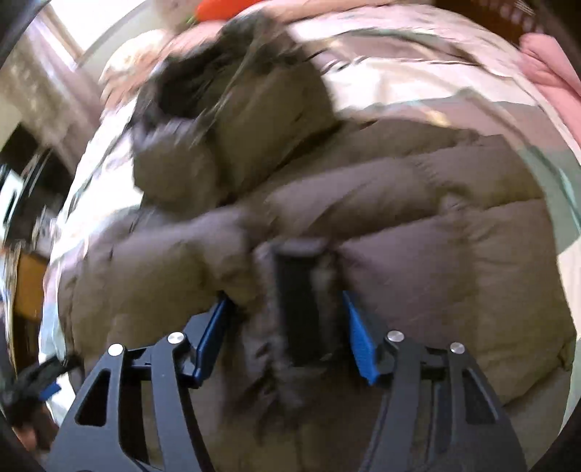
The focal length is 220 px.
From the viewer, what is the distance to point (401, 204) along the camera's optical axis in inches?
4.57

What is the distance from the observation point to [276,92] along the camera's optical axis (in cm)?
17.2

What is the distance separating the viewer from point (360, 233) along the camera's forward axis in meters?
0.121

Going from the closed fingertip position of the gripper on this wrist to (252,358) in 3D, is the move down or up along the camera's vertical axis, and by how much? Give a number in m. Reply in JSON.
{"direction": "down", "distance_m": 0.025}

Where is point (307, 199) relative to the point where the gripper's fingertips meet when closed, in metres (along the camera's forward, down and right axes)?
(0.001, -0.058, 0.010)

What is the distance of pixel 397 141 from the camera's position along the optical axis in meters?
0.159

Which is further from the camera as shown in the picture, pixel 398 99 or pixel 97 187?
pixel 97 187

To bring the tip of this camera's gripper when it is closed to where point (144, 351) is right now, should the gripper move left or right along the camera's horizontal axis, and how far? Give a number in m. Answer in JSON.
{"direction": "left", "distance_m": 0.059}

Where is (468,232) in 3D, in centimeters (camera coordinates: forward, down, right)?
(9.7, -0.3, 10.3)

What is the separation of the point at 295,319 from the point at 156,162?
0.623ft

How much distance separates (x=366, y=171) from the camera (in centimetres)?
13.2

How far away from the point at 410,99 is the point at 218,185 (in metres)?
0.260

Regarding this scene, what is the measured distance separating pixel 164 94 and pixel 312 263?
0.273m

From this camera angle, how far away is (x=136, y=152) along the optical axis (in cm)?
17.9

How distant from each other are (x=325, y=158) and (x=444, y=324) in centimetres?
15.0

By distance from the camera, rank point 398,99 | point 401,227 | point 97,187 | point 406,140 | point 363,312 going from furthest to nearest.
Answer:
point 97,187 → point 398,99 → point 406,140 → point 401,227 → point 363,312

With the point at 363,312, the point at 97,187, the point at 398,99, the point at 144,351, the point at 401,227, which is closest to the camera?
the point at 144,351

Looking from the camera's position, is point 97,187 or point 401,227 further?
point 97,187

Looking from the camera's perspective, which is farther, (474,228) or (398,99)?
(398,99)

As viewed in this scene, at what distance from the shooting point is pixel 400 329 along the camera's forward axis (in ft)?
0.300

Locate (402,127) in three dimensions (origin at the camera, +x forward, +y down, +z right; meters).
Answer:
(0.164, -0.098, 0.102)

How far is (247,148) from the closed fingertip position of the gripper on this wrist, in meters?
0.124

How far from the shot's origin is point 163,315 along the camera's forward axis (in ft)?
0.330

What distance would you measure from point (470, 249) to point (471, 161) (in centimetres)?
6.6

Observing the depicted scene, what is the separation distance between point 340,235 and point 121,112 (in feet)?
3.011

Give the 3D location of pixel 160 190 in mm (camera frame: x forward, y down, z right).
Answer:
(198, -47, -129)

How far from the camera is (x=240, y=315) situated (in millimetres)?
110
